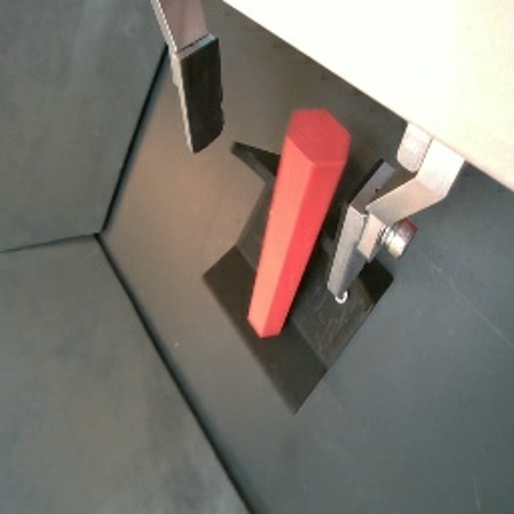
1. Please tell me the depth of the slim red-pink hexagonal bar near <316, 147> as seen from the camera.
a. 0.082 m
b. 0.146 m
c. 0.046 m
b
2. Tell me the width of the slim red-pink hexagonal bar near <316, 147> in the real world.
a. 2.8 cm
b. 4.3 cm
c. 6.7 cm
a
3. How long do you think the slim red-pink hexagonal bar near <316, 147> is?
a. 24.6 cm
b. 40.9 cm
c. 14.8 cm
c
